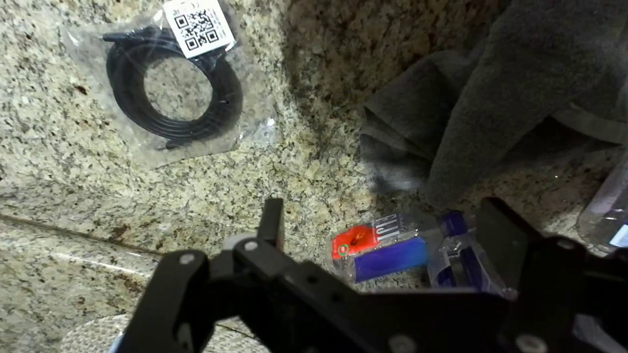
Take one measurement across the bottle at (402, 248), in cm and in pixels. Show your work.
Real size ≈ 7.2 cm
Edges: (394, 213), (408, 268)
Apparent size = √((408 − 394)² + (268 − 213)²) = 57 px
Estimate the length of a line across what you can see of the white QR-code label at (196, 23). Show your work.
Real size ≈ 4.9 cm
Edges: (173, 31), (223, 15)
Apparent size = √((223 − 173)² + (31 − 15)²) = 52 px
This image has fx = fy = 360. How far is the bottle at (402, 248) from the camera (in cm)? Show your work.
Distance = focal length × real size ÷ apparent size = 360 × 7.2 ÷ 57 = 45.5 cm
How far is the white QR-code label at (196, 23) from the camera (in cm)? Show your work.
Distance = focal length × real size ÷ apparent size = 360 × 4.9 ÷ 52 = 33.9 cm
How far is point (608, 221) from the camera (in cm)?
46.1
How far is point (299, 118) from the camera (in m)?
0.413
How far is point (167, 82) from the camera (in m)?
0.398
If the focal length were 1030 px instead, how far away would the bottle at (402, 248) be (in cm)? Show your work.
Distance = focal length × real size ÷ apparent size = 1030 × 7.2 ÷ 57 = 130.1 cm
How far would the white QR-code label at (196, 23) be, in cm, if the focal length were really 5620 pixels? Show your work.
Distance = focal length × real size ÷ apparent size = 5620 × 4.9 ÷ 52 = 529.6 cm
